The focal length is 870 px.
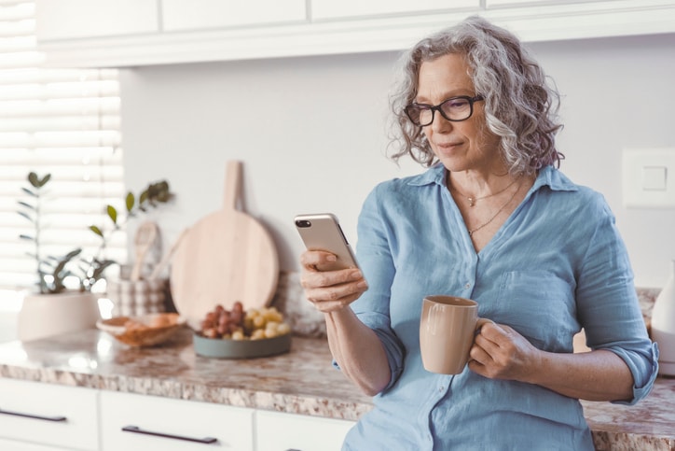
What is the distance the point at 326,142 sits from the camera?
88.7 inches

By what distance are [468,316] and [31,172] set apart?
1667 millimetres

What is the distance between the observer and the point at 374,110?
2184 millimetres

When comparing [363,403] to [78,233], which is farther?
[78,233]

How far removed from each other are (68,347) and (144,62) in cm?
74

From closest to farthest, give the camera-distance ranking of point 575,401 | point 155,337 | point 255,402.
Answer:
point 575,401, point 255,402, point 155,337

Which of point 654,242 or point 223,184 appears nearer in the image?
point 654,242

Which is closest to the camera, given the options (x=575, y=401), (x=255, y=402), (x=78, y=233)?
(x=575, y=401)

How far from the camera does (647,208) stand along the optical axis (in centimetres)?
191

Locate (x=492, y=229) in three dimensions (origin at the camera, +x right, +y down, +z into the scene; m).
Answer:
(0.26, 0.01, 1.47)

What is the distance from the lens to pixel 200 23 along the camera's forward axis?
78.6 inches

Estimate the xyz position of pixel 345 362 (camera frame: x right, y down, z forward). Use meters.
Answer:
(0.01, 0.23, 1.43)

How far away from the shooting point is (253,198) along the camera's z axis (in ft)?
7.73

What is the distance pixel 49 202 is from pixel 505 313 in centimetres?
174

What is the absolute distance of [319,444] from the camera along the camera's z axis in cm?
172

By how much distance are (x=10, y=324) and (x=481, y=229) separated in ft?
6.20

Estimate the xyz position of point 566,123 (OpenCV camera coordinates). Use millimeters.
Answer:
(522, -232, 1978)

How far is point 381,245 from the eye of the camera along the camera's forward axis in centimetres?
154

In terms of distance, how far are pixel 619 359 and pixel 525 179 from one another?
1.11 feet

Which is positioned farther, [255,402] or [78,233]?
[78,233]

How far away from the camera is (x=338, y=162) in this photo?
224 centimetres

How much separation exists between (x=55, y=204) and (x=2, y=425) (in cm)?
81

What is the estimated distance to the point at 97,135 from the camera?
8.45ft
